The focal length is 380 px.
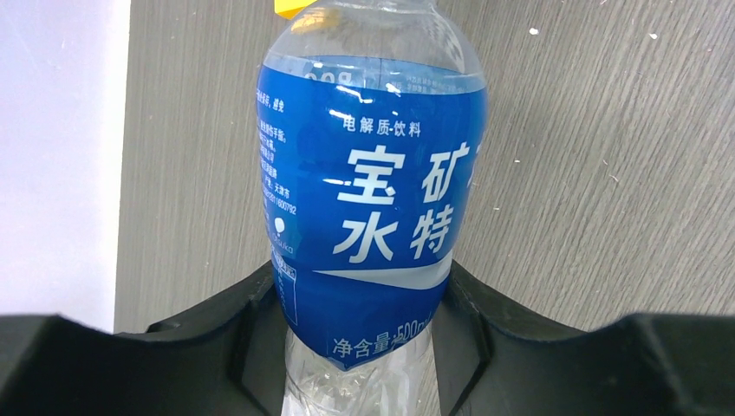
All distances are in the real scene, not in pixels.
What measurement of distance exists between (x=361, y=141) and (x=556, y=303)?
226mm

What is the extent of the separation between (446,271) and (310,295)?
0.037 m

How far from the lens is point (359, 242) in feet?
0.260

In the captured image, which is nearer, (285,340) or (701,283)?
(285,340)

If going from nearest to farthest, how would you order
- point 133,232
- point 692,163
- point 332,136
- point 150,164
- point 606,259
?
point 332,136 → point 692,163 → point 606,259 → point 150,164 → point 133,232

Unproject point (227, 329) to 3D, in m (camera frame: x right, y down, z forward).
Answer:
(-0.026, 0.023, 0.070)

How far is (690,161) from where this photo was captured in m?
0.198

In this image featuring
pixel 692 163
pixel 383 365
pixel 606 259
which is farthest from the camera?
pixel 606 259

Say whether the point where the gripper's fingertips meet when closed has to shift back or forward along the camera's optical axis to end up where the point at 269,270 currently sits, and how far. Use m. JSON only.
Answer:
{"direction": "back", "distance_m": 0.038}

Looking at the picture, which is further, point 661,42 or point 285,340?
point 661,42

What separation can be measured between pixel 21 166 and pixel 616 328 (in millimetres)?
640

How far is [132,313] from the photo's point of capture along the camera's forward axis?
1.935 ft

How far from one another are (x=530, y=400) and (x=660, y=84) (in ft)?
0.710

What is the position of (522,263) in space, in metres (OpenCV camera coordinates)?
(0.104, 0.037, 0.252)

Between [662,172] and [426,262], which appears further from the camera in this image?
[662,172]

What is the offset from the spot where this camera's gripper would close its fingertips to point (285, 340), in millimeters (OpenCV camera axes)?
(-22, 23, -32)

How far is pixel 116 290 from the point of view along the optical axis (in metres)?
0.612

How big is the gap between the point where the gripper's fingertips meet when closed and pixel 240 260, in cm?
30.8

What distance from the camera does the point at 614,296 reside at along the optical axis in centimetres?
22.5

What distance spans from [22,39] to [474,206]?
0.540 m

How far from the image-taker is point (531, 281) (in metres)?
0.250

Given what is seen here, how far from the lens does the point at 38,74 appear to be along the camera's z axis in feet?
1.487

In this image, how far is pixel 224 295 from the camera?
0.095 m

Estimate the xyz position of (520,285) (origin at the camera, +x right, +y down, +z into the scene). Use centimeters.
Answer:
(10.4, 5.2, 25.5)

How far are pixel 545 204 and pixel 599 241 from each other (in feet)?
0.122

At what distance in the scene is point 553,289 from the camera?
243mm

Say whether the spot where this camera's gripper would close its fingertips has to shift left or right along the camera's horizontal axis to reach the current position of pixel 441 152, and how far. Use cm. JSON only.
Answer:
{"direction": "right", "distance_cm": 1.8}
